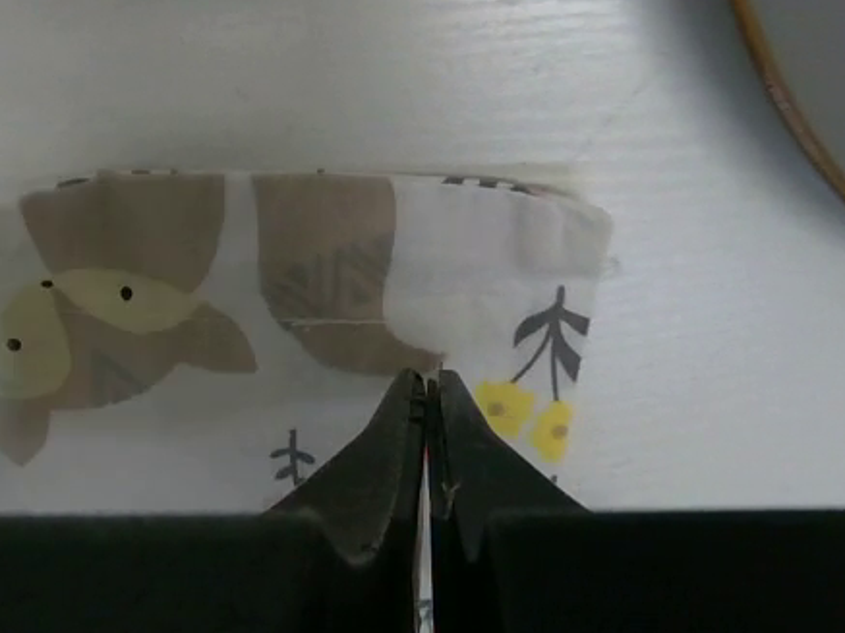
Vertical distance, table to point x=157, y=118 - 0.0 cm
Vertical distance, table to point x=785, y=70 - 1.8 cm
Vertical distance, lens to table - 13.3 cm
